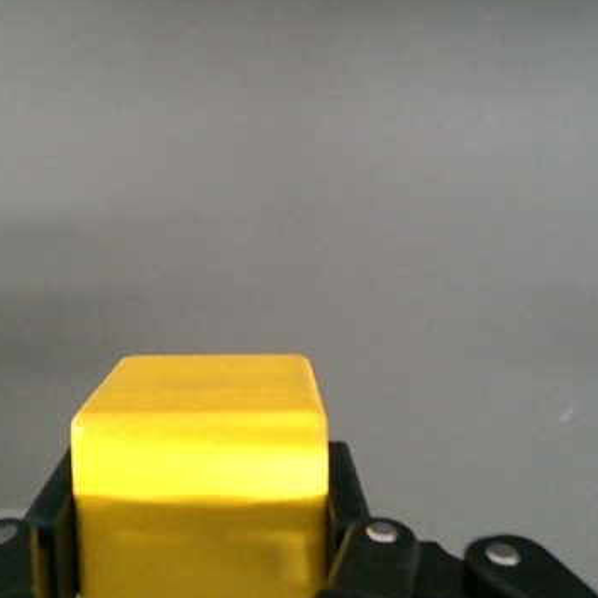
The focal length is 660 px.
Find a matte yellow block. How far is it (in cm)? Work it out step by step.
Location: (197, 449)
Edges: (77, 503), (324, 503)
Span in the image = 324 - 77 = 247 px
Actual span ~ 4.6 cm
Distance from the camera = focal length * actual span / span in the image = 660 * 4.6 / 247 = 12.3 cm
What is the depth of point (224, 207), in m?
0.456
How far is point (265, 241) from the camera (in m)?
0.462
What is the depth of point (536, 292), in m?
0.471
